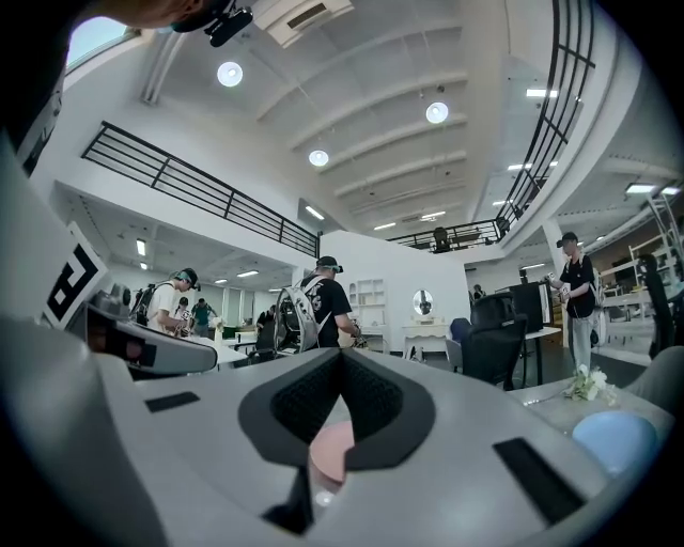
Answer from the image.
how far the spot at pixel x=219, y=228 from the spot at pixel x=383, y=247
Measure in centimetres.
Approximately 369.4 centimetres.
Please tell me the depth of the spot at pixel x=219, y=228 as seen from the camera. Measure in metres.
Approximately 2.515 metres.
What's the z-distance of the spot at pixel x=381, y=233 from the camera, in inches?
Approximately 304.7 inches.
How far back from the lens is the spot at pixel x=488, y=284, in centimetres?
Approximately 381.0 centimetres.
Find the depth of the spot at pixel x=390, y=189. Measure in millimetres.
Approximately 5733 millimetres.
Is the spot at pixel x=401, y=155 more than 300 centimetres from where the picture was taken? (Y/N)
Y.
